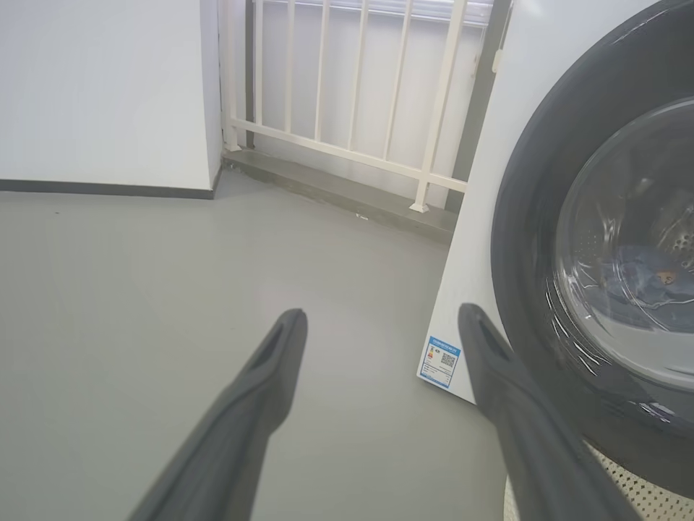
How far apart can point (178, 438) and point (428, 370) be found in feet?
1.510

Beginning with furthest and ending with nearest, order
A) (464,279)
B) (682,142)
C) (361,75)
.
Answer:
(361,75) > (464,279) > (682,142)

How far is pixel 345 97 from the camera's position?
150.8 cm

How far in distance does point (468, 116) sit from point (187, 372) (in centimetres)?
124.5

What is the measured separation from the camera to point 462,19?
1173mm

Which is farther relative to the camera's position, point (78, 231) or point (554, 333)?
point (78, 231)

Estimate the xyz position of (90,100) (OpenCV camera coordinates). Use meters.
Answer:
(-0.921, -0.576, 1.383)

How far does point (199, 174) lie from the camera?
1.560 metres

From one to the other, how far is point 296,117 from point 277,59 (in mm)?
248

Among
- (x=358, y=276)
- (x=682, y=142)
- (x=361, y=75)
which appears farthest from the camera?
(x=361, y=75)

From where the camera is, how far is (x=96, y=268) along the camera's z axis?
3.406 ft

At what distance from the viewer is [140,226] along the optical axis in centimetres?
130.8

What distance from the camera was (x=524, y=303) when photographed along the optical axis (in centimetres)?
51.9

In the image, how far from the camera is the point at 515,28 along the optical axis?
438mm

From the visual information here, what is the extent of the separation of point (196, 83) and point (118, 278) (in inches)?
32.68

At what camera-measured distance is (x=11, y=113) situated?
135.0 centimetres

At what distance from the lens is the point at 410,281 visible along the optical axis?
113.7cm

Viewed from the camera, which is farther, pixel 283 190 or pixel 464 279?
pixel 283 190

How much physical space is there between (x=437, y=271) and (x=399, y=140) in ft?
1.926

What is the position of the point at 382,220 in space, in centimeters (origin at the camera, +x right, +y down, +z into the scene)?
(15.6, -17.1, 153.0)

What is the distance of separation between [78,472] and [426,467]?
0.524 metres

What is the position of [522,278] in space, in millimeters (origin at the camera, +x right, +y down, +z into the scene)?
(266, 27, 509)

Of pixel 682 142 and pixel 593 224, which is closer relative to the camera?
pixel 682 142
